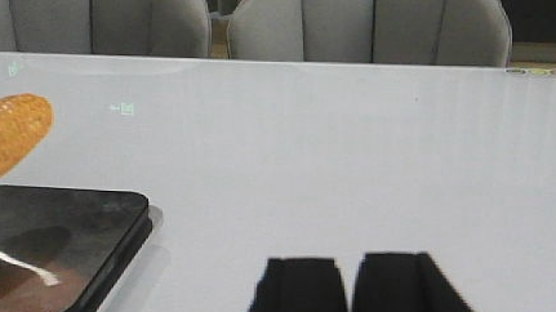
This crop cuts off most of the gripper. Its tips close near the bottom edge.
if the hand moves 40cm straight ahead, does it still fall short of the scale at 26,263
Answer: no
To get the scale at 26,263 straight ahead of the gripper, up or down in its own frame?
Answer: down
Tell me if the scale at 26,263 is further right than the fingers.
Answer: no
